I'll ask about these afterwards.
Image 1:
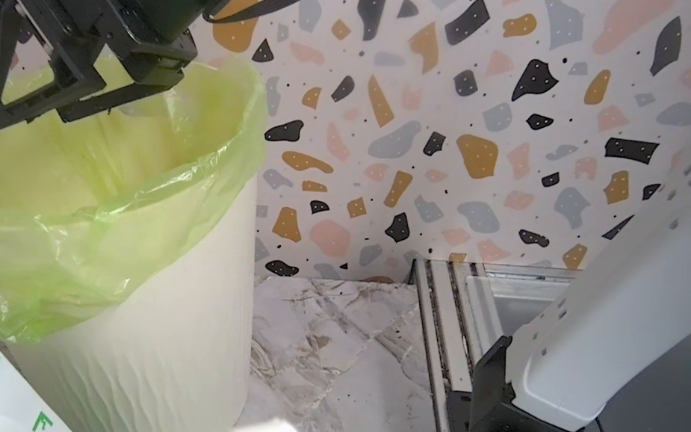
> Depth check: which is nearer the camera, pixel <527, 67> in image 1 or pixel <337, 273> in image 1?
pixel <527, 67> in image 1
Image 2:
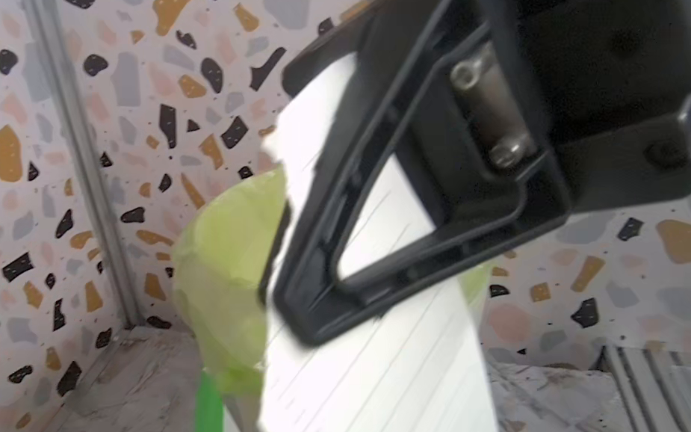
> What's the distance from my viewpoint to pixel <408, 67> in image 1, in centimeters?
60.1 centimeters
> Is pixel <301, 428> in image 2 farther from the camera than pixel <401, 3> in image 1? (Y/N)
N
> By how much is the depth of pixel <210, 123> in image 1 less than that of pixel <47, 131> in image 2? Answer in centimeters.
21.3 centimeters
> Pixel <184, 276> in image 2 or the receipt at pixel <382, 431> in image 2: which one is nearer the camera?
the receipt at pixel <382, 431> in image 2
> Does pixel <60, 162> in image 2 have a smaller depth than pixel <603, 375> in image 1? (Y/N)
N
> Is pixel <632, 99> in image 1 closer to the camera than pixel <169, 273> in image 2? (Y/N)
Y
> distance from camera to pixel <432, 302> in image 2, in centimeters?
14.3 centimeters
